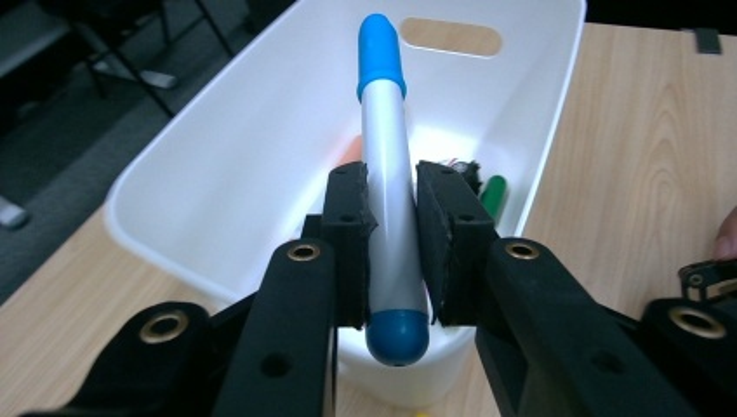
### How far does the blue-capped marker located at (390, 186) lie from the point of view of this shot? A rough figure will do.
10 centimeters.

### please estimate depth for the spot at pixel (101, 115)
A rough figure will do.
166 centimeters.

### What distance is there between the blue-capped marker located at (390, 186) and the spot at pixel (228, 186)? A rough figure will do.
18 centimeters.

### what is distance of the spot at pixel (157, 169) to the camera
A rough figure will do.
20 centimeters.

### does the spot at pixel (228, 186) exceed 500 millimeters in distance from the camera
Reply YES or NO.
NO.

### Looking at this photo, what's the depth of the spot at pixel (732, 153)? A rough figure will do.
32 centimeters.

